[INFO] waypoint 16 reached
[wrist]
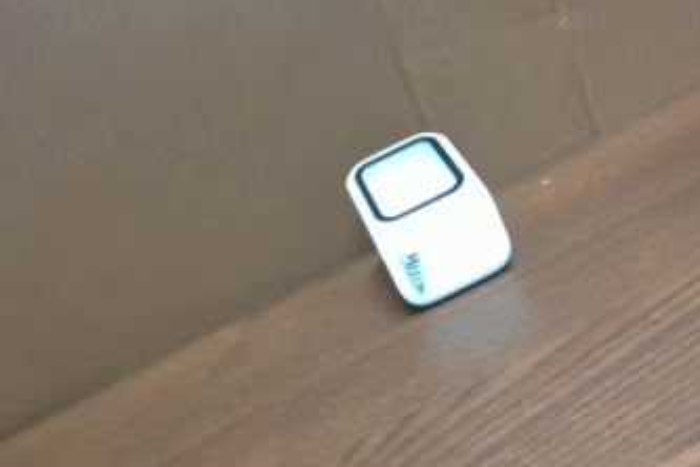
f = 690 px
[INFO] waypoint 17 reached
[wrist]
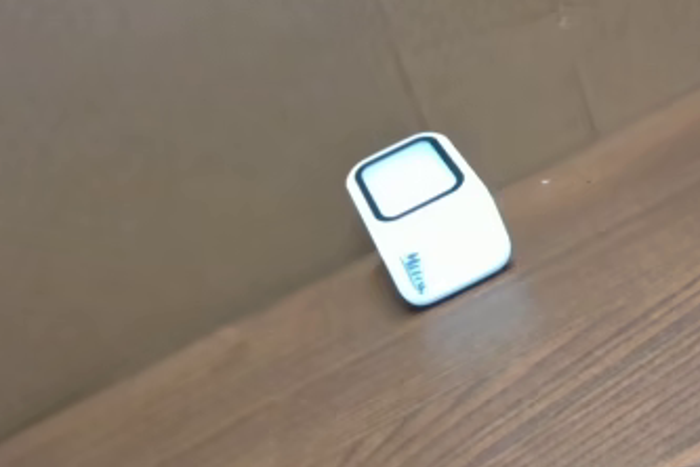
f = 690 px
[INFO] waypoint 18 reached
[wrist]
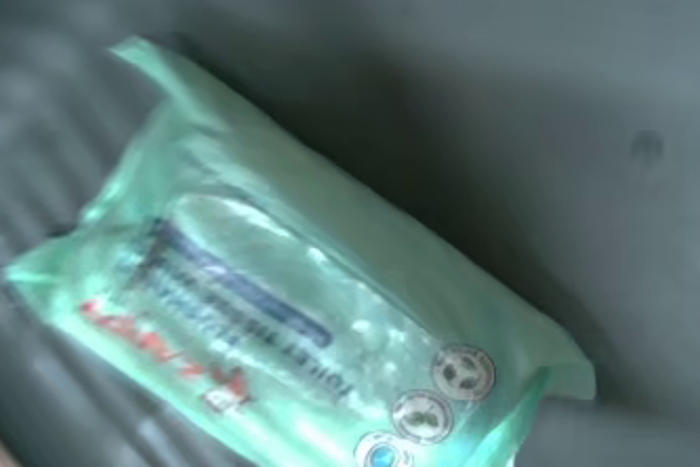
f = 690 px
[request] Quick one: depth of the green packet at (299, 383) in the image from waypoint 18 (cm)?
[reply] 15.8
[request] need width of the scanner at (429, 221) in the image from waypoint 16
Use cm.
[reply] 9.0
